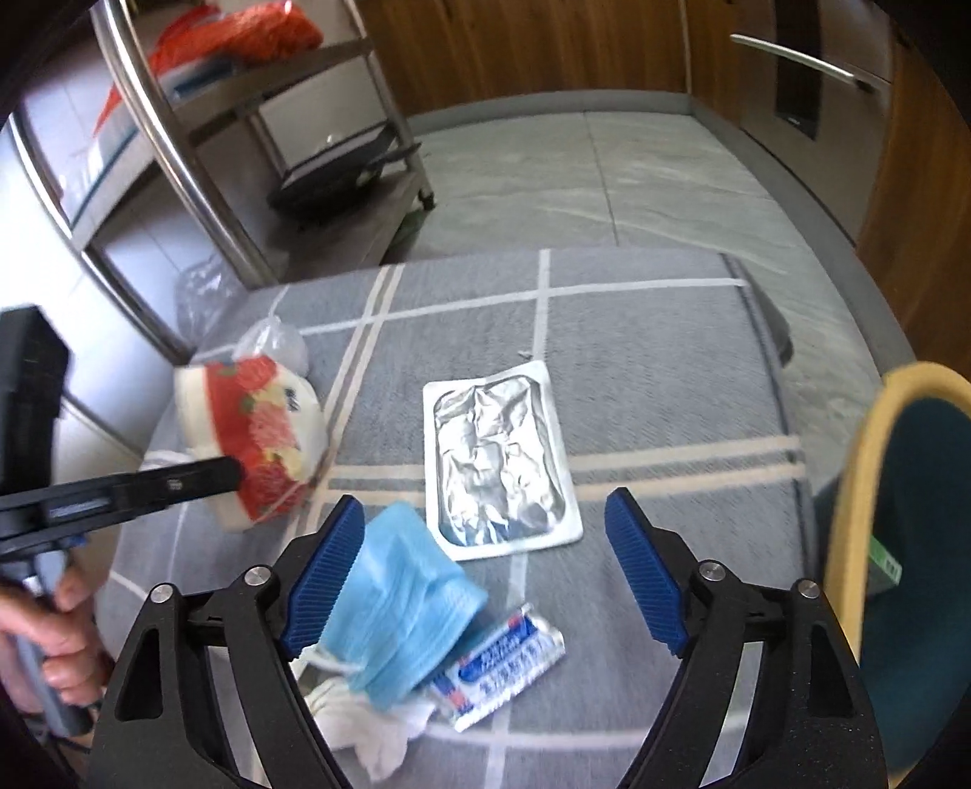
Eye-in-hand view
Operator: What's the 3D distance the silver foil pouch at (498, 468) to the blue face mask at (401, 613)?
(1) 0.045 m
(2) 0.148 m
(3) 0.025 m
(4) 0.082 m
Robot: 4
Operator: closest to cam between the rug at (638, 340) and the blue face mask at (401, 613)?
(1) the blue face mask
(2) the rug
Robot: 1
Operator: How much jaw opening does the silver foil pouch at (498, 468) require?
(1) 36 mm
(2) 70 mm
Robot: 2
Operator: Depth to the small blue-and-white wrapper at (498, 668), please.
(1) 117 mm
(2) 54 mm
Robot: 1
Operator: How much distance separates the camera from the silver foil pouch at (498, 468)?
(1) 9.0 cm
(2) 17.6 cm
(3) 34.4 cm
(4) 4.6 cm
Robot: 2
